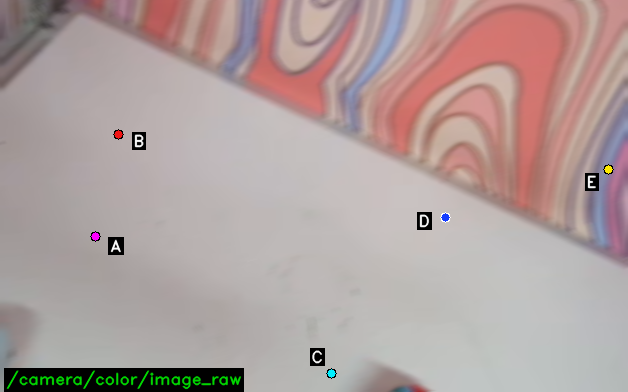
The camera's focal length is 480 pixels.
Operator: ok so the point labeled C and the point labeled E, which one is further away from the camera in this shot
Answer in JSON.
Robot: {"answer": "point labeled E"}
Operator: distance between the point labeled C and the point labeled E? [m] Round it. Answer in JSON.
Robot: {"answer_m": 0.35}
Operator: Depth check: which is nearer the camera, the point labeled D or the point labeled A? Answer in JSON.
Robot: {"answer": "point labeled A"}
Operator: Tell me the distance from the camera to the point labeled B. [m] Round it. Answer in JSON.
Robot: {"answer_m": 0.40}
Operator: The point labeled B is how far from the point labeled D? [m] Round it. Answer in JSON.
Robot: {"answer_m": 0.31}
